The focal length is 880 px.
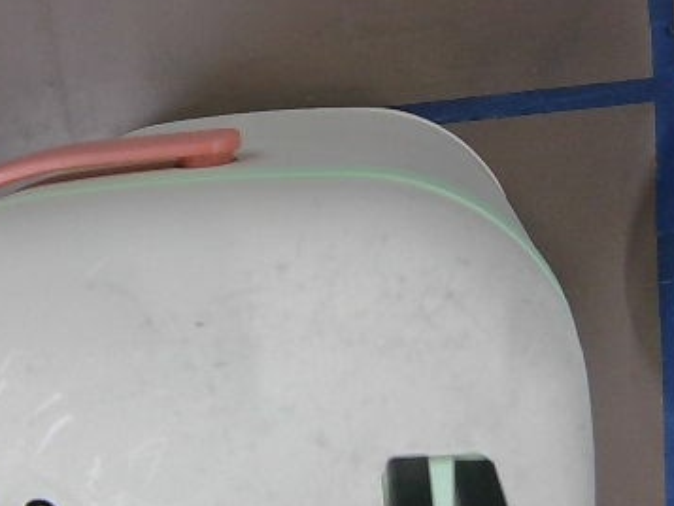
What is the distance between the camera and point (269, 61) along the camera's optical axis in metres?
0.358

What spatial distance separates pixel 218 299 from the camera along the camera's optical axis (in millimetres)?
195

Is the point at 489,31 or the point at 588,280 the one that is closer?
the point at 489,31

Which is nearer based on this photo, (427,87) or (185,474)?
(185,474)

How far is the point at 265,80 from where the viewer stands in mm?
360

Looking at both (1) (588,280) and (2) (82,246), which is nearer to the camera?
(2) (82,246)

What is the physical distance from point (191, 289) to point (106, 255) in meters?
0.021

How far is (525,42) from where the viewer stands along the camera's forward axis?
1.140ft

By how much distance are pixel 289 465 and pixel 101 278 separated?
6.0 centimetres

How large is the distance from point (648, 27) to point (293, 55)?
14.4 cm

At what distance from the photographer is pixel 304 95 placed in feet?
1.185

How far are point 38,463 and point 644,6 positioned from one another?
274 mm

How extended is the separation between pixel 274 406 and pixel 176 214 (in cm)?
4.9

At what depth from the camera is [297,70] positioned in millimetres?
358

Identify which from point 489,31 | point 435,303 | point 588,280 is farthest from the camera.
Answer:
point 588,280

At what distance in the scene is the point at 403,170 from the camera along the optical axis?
0.710 ft

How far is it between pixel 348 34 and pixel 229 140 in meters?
0.141

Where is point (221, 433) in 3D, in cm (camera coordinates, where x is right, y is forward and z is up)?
(-2.6, 20.1, -4.0)

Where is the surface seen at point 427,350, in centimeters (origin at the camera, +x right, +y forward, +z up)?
(2.0, 19.5, -2.1)

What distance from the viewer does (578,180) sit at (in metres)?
0.364

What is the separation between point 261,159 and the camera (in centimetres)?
22.8

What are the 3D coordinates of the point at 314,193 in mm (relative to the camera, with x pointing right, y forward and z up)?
(-5, 202, 14)

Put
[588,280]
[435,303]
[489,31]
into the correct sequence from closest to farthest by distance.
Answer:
1. [435,303]
2. [489,31]
3. [588,280]
